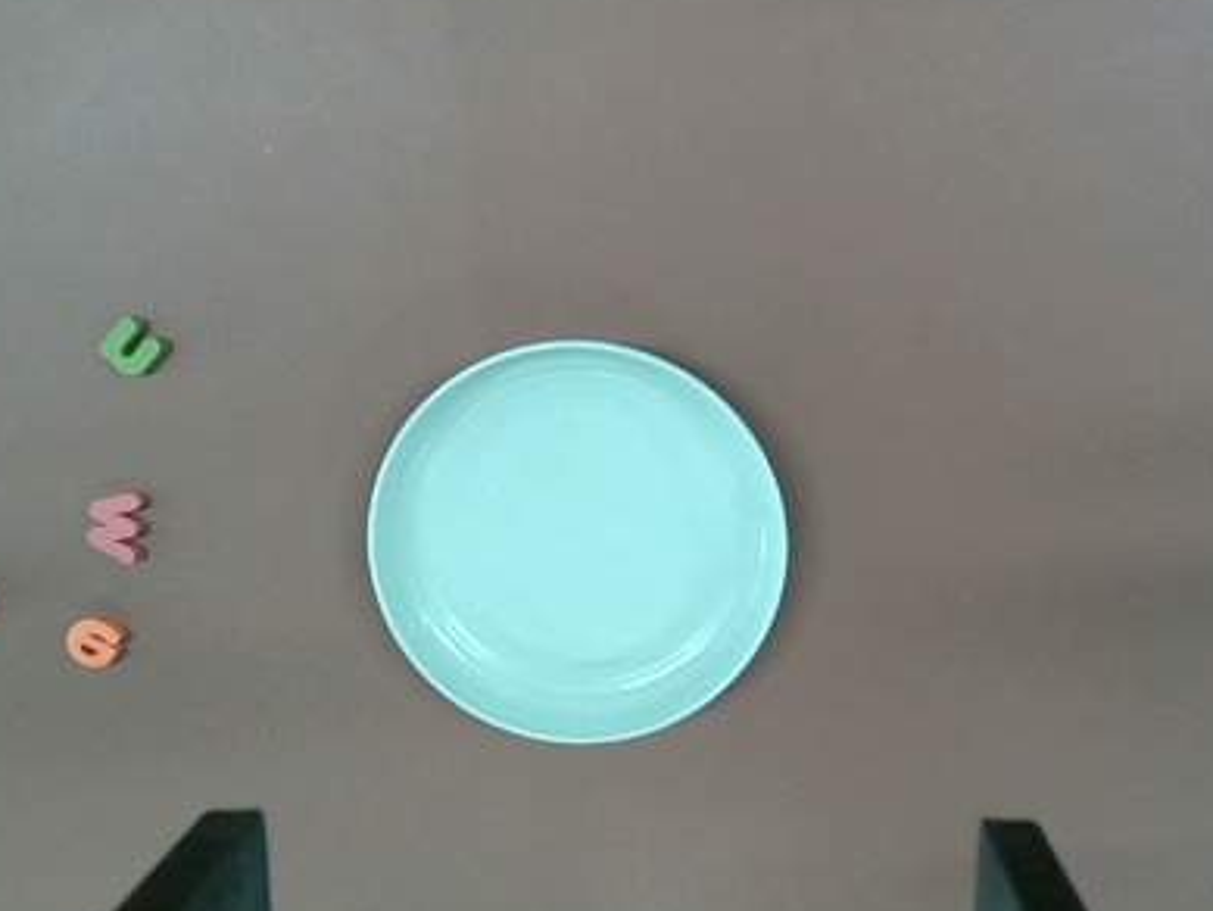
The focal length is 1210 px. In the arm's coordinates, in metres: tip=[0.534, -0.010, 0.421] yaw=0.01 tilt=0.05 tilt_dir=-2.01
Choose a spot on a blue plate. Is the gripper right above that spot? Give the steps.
Blue plate: pixel (575, 525)
Where the gripper would land: (698, 397)
Gap right in the image ~ -0.062 m
Gap up in the image ~ -0.064 m
Image right, in the arm's axes = (cos(yaw), sin(yaw)) = (cos(0.01), sin(0.01)) = (1.000, 0.010)
Image up, in the arm's axes = (-sin(yaw), cos(yaw)) = (-0.010, 1.000)
Move = gap right * image right + gap up * image up = -0.062 * (1.000, 0.010) + (-0.064) * (-0.010, 1.000) = (-0.061, -0.065) m
Target = tip + move = (0.534, -0.010) + (-0.061, -0.065) = (0.473, -0.075) m
Length of the move = sqrt((-0.061)**2 + (-0.065)**2) = 0.089 m
Lined up (within 0.02 m)? 0.089 >= 0.02, so no
